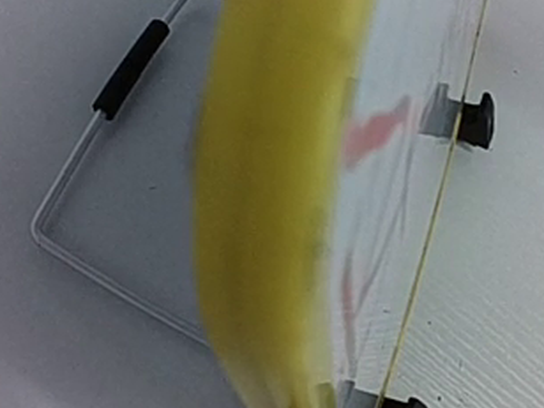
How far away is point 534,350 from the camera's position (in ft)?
0.859

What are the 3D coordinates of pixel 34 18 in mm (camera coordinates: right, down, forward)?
(-115, -85, 262)

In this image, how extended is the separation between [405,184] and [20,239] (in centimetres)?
17.3

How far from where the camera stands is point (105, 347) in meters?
0.214

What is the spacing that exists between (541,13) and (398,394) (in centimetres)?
28.8

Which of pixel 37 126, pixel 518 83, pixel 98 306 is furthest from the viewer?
pixel 518 83

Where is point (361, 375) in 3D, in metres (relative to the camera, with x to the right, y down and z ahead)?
(0.035, 0.069, 0.233)

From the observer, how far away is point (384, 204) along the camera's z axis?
0.878 feet

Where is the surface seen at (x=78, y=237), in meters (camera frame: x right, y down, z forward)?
(-0.076, 0.014, 0.228)

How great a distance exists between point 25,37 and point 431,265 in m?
0.215

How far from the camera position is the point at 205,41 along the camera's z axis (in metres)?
0.284

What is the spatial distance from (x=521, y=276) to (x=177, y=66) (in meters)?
0.195

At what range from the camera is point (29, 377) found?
0.201 meters

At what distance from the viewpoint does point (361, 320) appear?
24.2 centimetres

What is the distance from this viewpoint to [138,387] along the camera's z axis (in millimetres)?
211

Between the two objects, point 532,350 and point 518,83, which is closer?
point 532,350

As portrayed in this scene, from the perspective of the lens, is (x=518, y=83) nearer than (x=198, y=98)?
No

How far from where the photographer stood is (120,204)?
0.239 m

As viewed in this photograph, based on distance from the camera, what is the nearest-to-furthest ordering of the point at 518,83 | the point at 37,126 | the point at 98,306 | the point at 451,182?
the point at 98,306 → the point at 37,126 → the point at 451,182 → the point at 518,83

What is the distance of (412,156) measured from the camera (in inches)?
11.37

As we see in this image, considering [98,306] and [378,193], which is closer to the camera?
[98,306]

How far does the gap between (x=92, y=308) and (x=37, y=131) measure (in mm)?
79

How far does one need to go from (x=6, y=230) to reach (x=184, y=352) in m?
0.083
